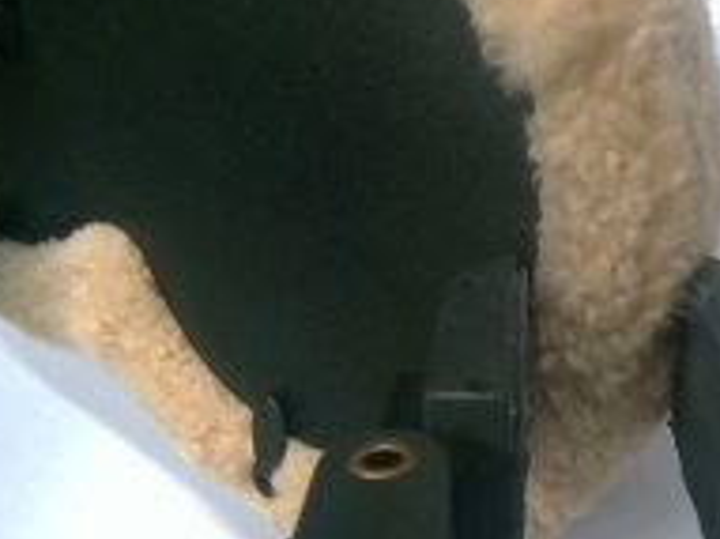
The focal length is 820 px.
The photo places the spot at column 175, row 145 at a depth of 148 mm.
Measured point to point, the spot at column 175, row 145 and the spot at column 314, row 431 are 58 mm apart.
Looking at the spot at column 386, row 212 and the spot at column 571, row 194, the camera sits closer to the spot at column 571, row 194.
The direct distance between the spot at column 62, row 371 and the spot at column 386, row 212 works out to 127 mm.
distance from the spot at column 571, row 194 to the spot at column 691, row 446 is roughly 31 mm
